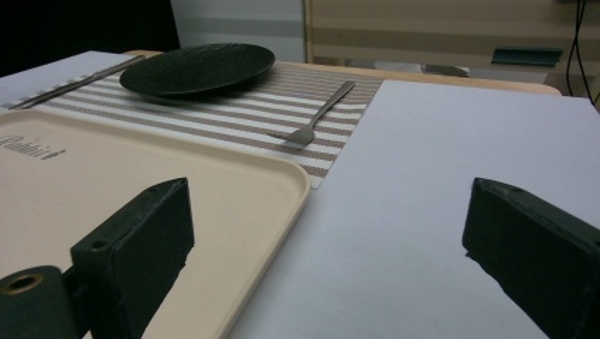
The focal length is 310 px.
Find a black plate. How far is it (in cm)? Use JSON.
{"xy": [188, 71], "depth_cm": 44.4}
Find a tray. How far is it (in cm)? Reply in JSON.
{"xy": [70, 181], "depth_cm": 25.2}
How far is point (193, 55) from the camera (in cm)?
48.0
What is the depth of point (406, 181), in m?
0.234
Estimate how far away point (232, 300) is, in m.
0.159
